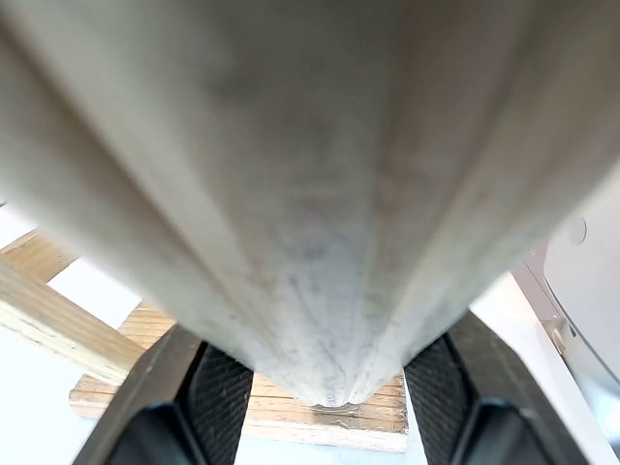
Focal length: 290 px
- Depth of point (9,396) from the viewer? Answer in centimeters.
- Point (9,396) sits about 23.0 cm away.
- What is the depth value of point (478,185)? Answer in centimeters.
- Its depth is about 4.2 cm.
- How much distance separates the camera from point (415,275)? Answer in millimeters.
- Approximately 54 mm.
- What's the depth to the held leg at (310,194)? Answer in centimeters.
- The depth is 4.1 cm.
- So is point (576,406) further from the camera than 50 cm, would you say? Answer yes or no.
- no
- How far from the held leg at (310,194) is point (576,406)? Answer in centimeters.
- Best guess: 27.3 cm.
